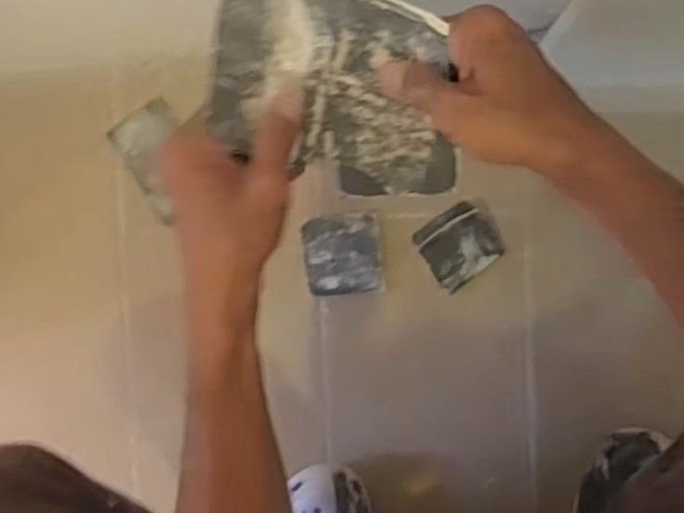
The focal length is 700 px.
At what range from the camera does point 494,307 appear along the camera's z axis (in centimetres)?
70.3

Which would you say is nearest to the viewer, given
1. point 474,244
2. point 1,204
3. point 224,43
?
point 224,43

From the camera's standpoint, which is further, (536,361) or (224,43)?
(536,361)

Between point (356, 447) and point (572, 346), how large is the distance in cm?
23.6

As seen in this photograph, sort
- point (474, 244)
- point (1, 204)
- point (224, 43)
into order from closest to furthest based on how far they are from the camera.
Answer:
1. point (224, 43)
2. point (474, 244)
3. point (1, 204)

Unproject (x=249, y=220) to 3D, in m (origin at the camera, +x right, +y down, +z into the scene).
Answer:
(-0.053, -0.021, 0.402)

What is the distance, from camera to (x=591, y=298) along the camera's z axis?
667mm

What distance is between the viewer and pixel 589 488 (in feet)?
2.181

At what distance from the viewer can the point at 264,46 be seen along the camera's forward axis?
42.5 cm

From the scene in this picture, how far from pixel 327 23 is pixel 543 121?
14.8 cm

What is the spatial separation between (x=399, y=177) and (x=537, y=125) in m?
0.110

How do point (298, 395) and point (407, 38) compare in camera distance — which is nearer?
point (407, 38)

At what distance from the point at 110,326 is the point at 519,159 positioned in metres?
0.521

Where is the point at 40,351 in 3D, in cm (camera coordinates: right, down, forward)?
(-32.8, 10.3, 76.7)

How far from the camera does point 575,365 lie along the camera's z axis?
0.680 m

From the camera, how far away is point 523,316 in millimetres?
695

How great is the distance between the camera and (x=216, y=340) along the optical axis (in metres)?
0.404

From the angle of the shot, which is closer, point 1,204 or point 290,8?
point 290,8

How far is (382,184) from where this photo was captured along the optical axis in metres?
0.452

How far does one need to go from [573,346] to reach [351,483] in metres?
0.252

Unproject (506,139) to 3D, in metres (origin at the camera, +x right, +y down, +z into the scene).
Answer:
(0.087, -0.062, 0.371)

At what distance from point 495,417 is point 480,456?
42mm

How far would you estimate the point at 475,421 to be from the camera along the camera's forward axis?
0.709 meters
